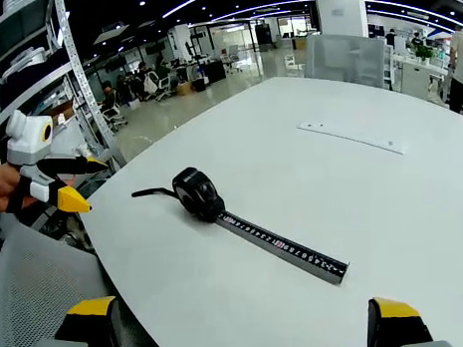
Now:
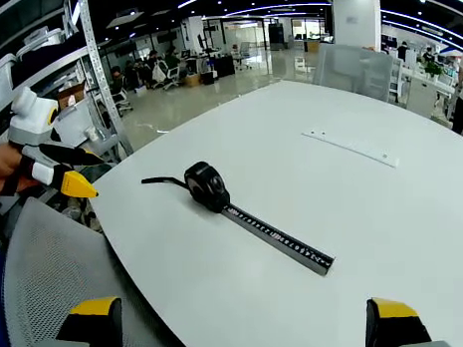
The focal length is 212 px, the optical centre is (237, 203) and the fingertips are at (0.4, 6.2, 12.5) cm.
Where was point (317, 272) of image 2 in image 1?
[329, 281]
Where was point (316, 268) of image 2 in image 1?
[328, 277]
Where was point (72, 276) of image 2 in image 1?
[62, 299]
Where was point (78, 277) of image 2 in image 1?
[68, 300]
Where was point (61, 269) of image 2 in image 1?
[50, 293]
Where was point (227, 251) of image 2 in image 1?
[224, 263]
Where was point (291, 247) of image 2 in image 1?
[297, 256]
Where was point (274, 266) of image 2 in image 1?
[279, 277]
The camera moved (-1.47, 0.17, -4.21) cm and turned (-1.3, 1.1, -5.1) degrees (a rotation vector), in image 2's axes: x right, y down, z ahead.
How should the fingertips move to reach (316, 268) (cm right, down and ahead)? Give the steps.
Match in image 1: (328, 277)
Lens distortion: too large to triangulate
Depth ≈ 29.2 cm
Right of the camera ≈ 11.7 cm
Down from the camera ≈ 9.8 cm
From the fingertips = (right, down, depth) - fingertips = (11.7, 9.8, 29.2) - (0.4, 6.2, 12.5) = (11.3, 3.6, 16.7) cm
Between the fingers? no
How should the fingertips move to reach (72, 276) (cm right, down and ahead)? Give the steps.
Match in image 1: (62, 299)
Lens distortion: too large to triangulate
Depth ≈ 22.0 cm
Right of the camera ≈ -23.7 cm
Down from the camera ≈ 10.5 cm
From the fingertips = (right, down, depth) - fingertips = (-23.7, 10.5, 22.0) - (0.4, 6.2, 12.5) = (-24.1, 4.3, 9.5) cm
Between the fingers? no
